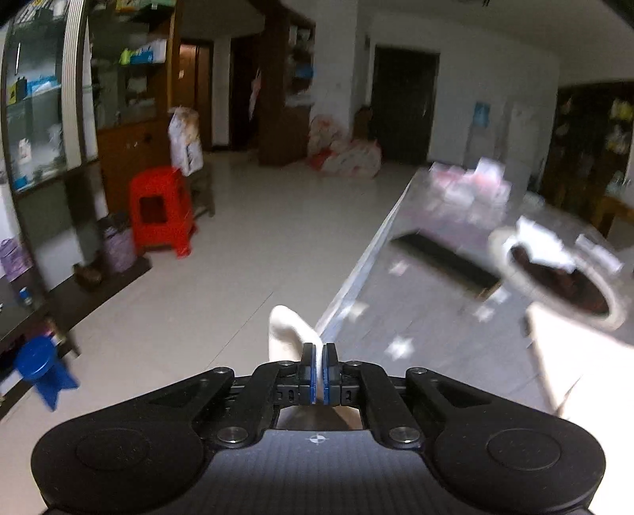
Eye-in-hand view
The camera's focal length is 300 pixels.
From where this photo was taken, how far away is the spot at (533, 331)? 0.8 ft.
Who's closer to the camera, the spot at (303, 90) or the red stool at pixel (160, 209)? The red stool at pixel (160, 209).
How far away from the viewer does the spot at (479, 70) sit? 10.7 ft.
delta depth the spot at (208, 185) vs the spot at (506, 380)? 6.2 ft.
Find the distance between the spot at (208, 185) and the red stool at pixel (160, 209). 2.3 ft.
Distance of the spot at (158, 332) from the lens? 3.7 ft.
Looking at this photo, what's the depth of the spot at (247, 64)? 11.7 ft.
